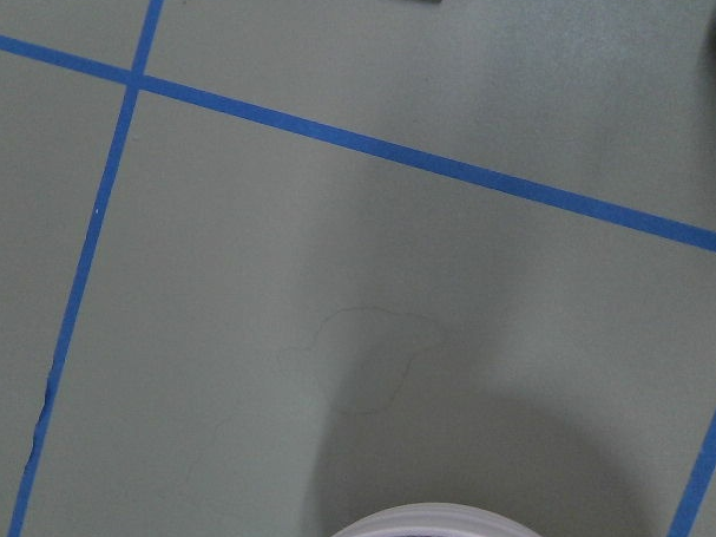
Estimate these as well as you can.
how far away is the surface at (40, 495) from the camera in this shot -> 39.1cm.
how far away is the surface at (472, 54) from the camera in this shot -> 31.2cm.
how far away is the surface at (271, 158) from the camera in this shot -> 34.3cm.
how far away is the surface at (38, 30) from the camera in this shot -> 38.0cm.
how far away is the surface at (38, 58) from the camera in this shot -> 38.0cm.
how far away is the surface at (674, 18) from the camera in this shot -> 28.8cm.
